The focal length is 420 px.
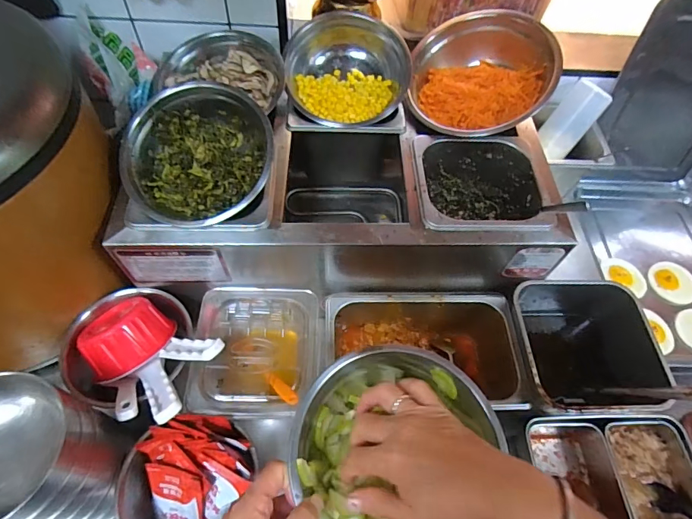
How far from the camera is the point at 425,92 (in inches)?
25.64

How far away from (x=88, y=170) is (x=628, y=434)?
786 mm

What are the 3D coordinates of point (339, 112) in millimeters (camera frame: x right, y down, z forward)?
(-10, -218, 630)

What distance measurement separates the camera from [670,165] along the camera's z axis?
92.3 centimetres

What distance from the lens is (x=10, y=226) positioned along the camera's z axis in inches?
16.81

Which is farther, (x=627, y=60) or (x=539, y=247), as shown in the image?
(x=627, y=60)

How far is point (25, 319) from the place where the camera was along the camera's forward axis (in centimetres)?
52.9

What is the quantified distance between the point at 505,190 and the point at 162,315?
0.525m

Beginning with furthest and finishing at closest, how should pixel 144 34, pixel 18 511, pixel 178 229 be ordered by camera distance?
1. pixel 144 34
2. pixel 178 229
3. pixel 18 511

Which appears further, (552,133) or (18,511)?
(552,133)

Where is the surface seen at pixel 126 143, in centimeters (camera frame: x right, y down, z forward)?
(-26.9, -14.3, 52.1)

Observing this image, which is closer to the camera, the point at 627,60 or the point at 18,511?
the point at 18,511

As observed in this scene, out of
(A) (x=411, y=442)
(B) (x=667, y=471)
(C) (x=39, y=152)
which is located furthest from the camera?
(B) (x=667, y=471)

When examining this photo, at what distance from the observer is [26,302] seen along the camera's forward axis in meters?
0.509

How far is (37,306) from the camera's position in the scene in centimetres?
52.0

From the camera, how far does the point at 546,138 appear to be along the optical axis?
0.763 metres

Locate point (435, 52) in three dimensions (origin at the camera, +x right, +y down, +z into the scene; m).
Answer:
(0.139, -0.320, 0.657)

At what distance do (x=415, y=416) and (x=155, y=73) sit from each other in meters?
0.602

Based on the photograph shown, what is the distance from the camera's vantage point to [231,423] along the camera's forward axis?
50.8 centimetres

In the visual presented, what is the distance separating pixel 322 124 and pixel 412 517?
502mm

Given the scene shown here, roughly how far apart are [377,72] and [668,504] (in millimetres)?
728

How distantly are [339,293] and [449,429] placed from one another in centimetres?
31.8

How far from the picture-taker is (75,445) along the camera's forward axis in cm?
39.8
